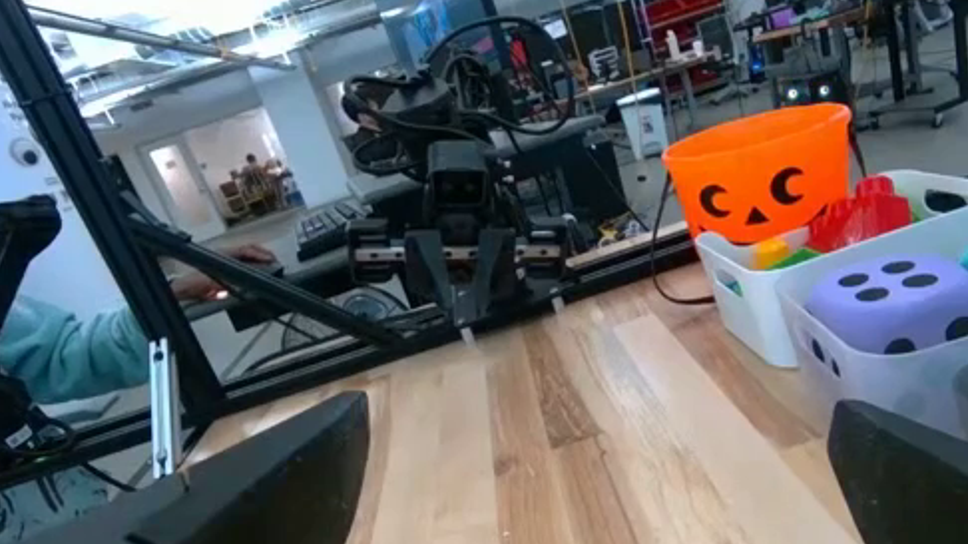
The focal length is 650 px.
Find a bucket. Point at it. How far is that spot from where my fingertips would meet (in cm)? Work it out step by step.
Where the fingertips would meet: pixel (606, 421), depth: about 10.9 cm
Bucket: pixel (755, 168), depth: about 57.1 cm
Forward = object depth - fingertip depth = 57.1 - 10.9 = 46.2 cm
Right of the fingertips: about 17.7 cm
Down from the fingertips: about -14.5 cm
Distance = sqrt(forward^2 + right^2 + down^2) = sqrt(46.2^2 + 17.7^2 + (-14.5)^2) = 51.6 cm
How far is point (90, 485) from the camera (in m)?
0.720
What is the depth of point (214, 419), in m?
0.734
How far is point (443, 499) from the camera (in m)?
0.451
